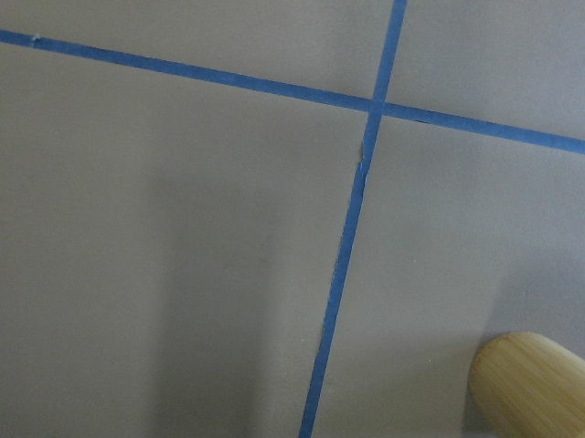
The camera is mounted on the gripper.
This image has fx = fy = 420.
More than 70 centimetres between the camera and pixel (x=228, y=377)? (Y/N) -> N
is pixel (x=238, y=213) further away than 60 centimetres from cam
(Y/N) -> N
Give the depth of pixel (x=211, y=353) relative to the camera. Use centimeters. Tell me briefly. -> Close to 35 centimetres.
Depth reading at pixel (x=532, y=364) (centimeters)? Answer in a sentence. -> I'd estimate 28 centimetres.
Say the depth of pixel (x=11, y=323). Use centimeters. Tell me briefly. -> About 36 centimetres.
